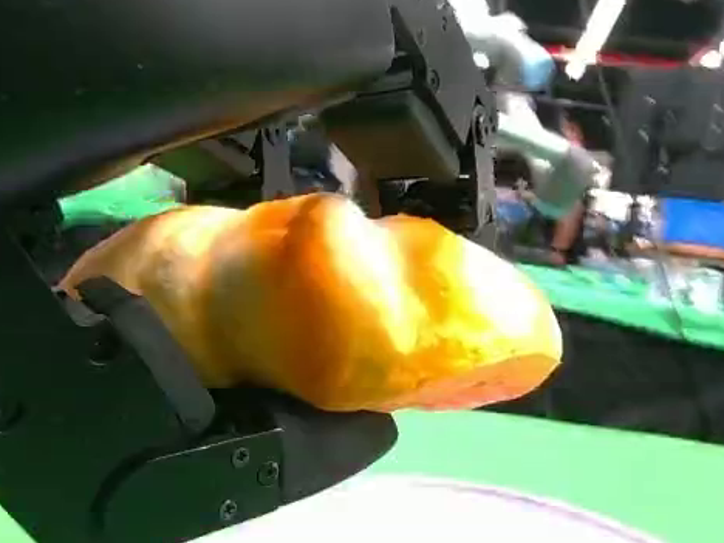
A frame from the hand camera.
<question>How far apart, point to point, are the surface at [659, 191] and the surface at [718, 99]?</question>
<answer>around 1.3 feet</answer>
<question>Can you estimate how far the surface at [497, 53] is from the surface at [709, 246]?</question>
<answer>around 3.4 feet</answer>
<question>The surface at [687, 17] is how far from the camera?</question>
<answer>around 18.3 feet</answer>
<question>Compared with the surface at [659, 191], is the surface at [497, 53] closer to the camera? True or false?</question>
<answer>true</answer>
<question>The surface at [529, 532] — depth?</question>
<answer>around 0.9 feet</answer>
